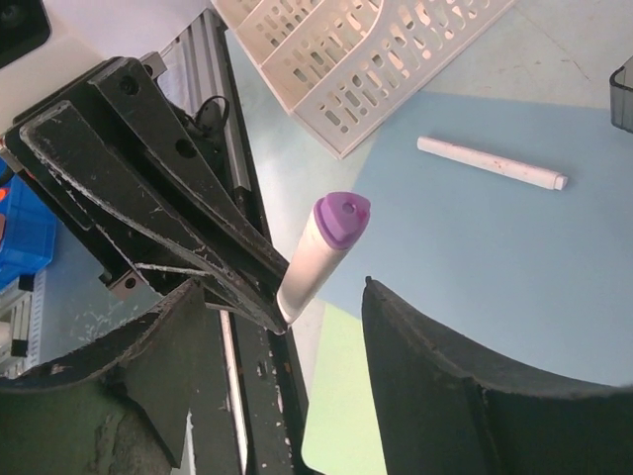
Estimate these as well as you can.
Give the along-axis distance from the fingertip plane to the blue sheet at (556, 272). 81 millimeters
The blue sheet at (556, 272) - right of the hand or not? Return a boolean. True
